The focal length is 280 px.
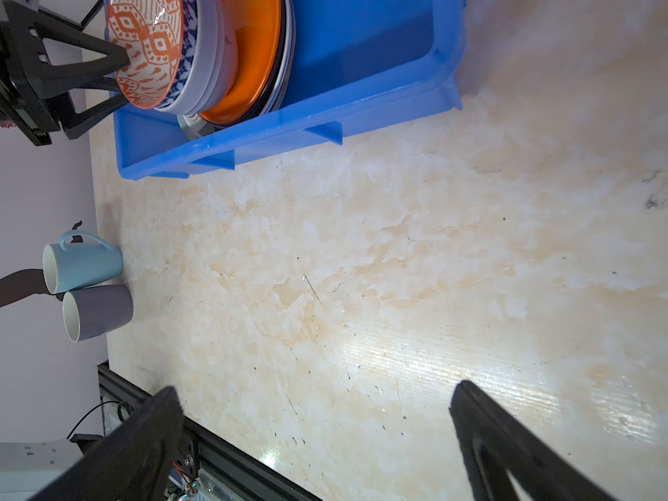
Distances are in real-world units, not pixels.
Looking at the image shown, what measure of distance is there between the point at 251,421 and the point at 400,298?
0.889 feet

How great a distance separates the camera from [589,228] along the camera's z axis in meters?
0.188

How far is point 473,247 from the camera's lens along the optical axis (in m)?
0.221

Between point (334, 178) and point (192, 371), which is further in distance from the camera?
point (192, 371)

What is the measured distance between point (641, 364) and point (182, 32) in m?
0.372

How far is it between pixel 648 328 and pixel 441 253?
4.69 inches

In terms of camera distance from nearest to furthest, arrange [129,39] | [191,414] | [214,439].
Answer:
1. [129,39]
2. [214,439]
3. [191,414]

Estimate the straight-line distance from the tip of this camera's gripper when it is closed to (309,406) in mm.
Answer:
256

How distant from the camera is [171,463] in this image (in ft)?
0.292

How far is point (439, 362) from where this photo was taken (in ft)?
0.800

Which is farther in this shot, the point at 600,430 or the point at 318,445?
the point at 318,445

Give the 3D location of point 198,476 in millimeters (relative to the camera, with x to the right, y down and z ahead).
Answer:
(-217, 336, 449)

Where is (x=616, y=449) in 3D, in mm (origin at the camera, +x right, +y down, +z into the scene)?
(177, 117, 194)

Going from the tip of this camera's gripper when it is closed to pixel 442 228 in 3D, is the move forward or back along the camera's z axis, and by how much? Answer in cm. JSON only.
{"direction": "forward", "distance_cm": 13.5}

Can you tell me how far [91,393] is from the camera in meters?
0.658

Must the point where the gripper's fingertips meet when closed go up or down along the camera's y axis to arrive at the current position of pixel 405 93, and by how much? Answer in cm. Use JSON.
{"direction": "up", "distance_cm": 12.3}

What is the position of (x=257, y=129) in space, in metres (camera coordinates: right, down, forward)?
(-0.054, -0.080, 0.192)

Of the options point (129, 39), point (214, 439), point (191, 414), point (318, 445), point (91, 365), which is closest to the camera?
point (129, 39)

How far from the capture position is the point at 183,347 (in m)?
0.451

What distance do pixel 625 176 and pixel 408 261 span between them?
14.0 cm

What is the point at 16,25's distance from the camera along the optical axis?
20.0cm

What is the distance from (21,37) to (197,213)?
229mm

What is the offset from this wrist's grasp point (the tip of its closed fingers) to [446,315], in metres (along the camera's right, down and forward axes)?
(0.097, 0.002, 0.141)

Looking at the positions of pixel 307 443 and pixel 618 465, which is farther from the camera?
pixel 307 443

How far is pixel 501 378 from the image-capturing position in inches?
8.74

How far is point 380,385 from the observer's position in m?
0.274

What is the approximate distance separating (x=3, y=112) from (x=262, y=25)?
23.0cm
